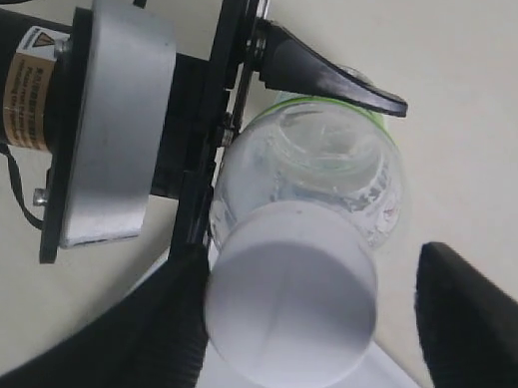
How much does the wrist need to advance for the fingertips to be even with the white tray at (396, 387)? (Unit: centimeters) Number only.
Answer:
13
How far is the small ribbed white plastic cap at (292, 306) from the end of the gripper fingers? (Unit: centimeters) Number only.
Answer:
3
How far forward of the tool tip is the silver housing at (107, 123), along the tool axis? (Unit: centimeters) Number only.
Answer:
2
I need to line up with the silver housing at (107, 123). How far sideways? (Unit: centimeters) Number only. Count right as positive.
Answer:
-5
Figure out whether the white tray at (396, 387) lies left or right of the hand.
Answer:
right
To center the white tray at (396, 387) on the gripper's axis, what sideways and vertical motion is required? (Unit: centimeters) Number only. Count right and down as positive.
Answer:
(5, 17)
